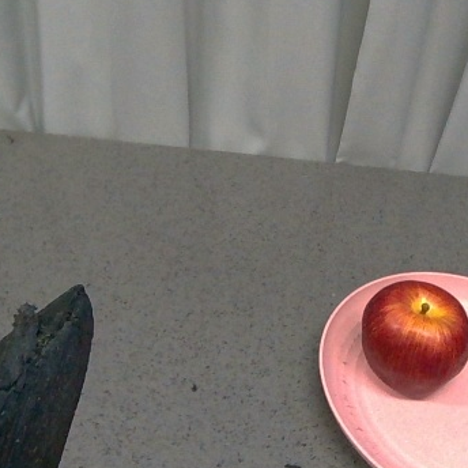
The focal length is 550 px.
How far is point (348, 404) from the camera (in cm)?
40.3
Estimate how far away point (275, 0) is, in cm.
62.5
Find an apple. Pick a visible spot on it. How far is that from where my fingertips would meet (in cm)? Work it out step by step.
Where the fingertips would meet: pixel (317, 308), depth ≈ 10.2 cm
Apple: pixel (416, 332), depth ≈ 38.0 cm
Ahead = object depth - fingertip depth = 38.0 - 10.2 = 27.8 cm
Right of the fingertips ≈ 9.8 cm
Down from the fingertips ≈ 6.8 cm
Distance = √(ahead² + right² + down²) = √(27.8² + 9.8² + 6.8²) = 30.3 cm
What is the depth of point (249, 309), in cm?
49.5
